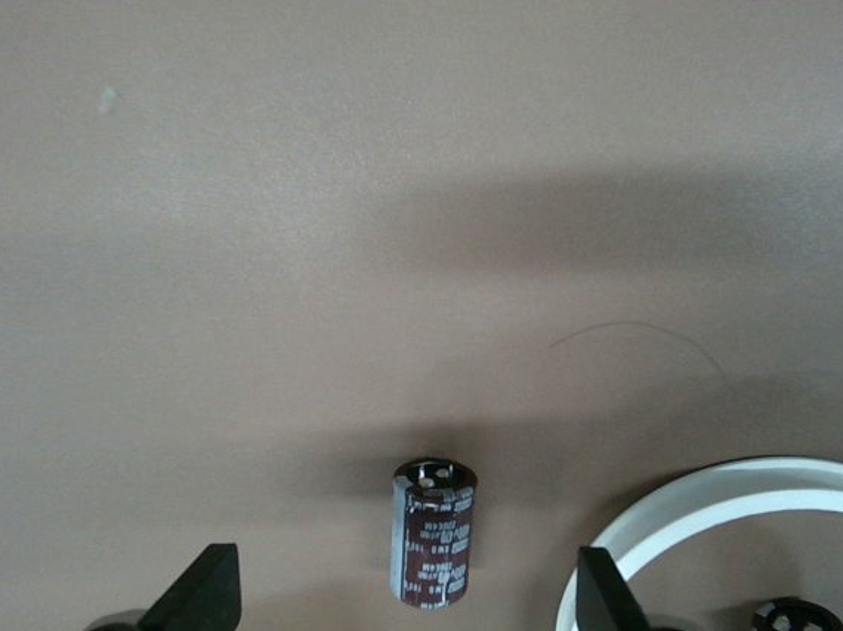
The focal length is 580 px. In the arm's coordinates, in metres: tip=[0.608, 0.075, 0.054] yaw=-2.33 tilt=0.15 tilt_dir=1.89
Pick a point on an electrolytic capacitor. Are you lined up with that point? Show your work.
Electrolytic capacitor: at (432, 535)
Where the gripper would land: (420, 522)
Gap right in the image ≈ 0.003 m
Gap up in the image ≈ -0.005 m
Image right, in the arm's axes = (cos(yaw), sin(yaw)) = (cos(-2.33), sin(-2.33)) = (-0.688, -0.725)
Image up, in the arm's axes = (-sin(yaw), cos(yaw)) = (0.725, -0.688)
Move = gap right × image right + gap up × image up = 0.003 × (-0.688, -0.725) + (-0.005) × (0.725, -0.688) = (-0.006, 0.001) m
Goal = tip + move = (0.608, 0.075) + (-0.006, 0.001) = (0.602, 0.076) m
Distance to move = √((-0.006)² + 0.001²) = 0.006 m
Lined up (within 0.02 m)? 0.006 < 0.02, so yes
